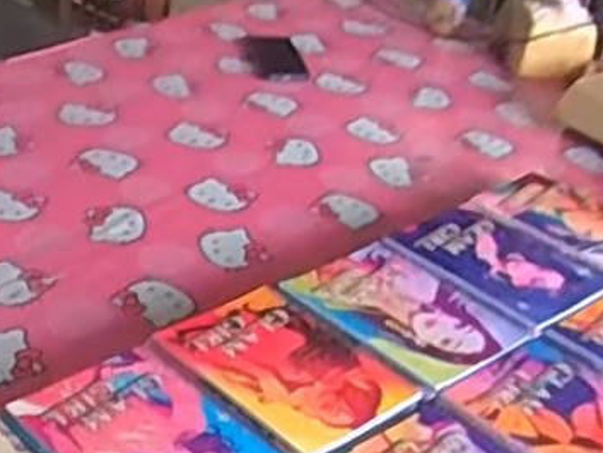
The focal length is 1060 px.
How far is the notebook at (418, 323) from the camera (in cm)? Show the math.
Edges: (280, 283), (527, 336)
Actual span ≈ 24.5 cm
Span in the image = √((527 − 280)² + (336 − 283)²) = 253 px
Depth = focal length × actual span / span in the image = 1060 × 24.5 / 253 = 102.6 cm
